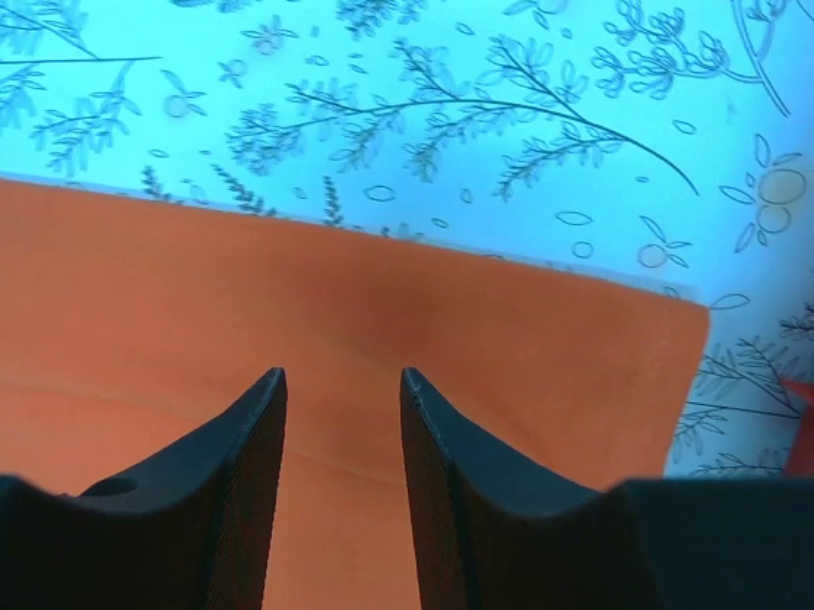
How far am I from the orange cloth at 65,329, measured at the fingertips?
approximately 15.0 cm
